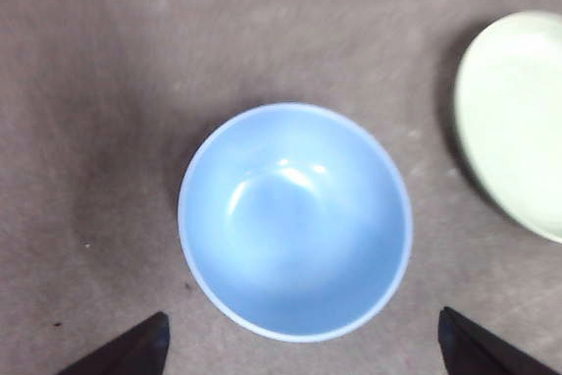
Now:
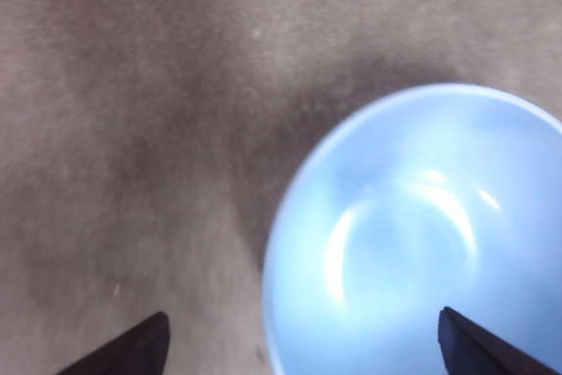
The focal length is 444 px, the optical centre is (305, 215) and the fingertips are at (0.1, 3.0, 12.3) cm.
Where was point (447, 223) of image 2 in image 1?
[304, 190]
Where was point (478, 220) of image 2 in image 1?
[322, 187]
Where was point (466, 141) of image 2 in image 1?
[305, 139]
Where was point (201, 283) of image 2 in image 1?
[145, 240]
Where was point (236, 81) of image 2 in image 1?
[165, 114]
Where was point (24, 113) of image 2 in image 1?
[25, 137]
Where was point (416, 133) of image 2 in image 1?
[273, 134]
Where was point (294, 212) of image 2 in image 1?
[197, 187]
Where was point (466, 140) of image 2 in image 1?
[306, 139]
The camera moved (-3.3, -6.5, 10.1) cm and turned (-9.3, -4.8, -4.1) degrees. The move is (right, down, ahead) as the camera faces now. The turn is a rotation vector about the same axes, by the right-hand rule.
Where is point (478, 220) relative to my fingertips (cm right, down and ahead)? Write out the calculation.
Same point in image 1: (322, 187)
Lens distortion: small
Corrected for the turn = (322, 187) rotated by (9.3, 4.8, 4.1) degrees = (365, 116)
Parallax in x = 365 − 478 = -113 px
Pixels from centre = 365 − 305 = 60 px
Depth = (focal length × move right − pixels from centre × move ahead) / parallax = (444 × (-3.3) − 60 × 10.1) / (-113) = (-1465.2 − 606) / (-113) = -2071.2 / (-113) = 18.3 cm
Right of the camera = (x − centre x) × depth / focal length = (478 − 305) × 18.3 / 444 = 7.1 cm
Down from the camera = (y − centre y) × depth / focal length = (220 − 215) × 18.3 / 444 = 0.2 cm
From the fingertips = (right, down, depth) − fingertips = (7.1, 0.2, 18.3) − (0.1, 3.0, 12.3) = (7.0, -2.8, 6.0) cm
Between the fingers? no
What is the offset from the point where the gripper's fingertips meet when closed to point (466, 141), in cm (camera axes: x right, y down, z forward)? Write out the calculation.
Same point in image 1: (305, 139)
Lens distortion: small
Corrected for the turn = (305, 139) rotated by (9.3, 4.8, 4.1) degrees = (351, 63)
Parallax in x = 351 − 466 = -115 px
Pixels from centre = 351 − 305 = 46 px
Depth = (focal length × move right − pixels from centre × move ahead) / parallax = (444 × (-3.3) − 46 × 10.1) / (-115) = (-1465.2 − 464.6) / (-115) = -1929.8 / (-115) = 16.8 cm
Right of the camera = (x − centre x) × depth / focal length = (466 − 305) × 16.8 / 444 = 6.1 cm
Down from the camera = (y − centre y) × depth / focal length = (141 − 215) × 16.8 / 444 = -2.8 cm
From the fingertips = (right, down, depth) − fingertips = (6.1, -2.8, 16.8) − (0.1, 3.0, 12.3) = (6.0, -5.8, 4.5) cm
Between the fingers? no
